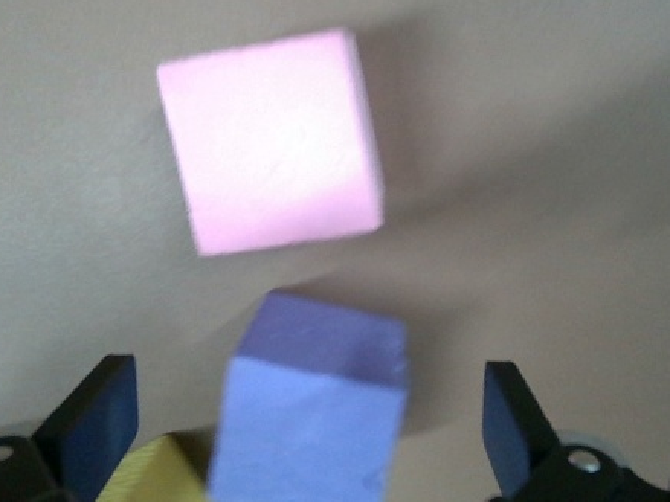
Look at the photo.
Input: After applying np.flipud to the image, which would appear higher, the pink cube @ column 267, row 119 or the yellow block @ column 154, row 490?
Output: the yellow block
Input: For someone standing opposite the camera and facing it, is the yellow block @ column 154, row 490 to their left or right of the pink cube @ column 267, row 119?
Output: right
Input: After turning the image a quarter turn counterclockwise, would the purple block @ column 318, row 371 sit below or above the yellow block @ column 154, row 490?
Output: above
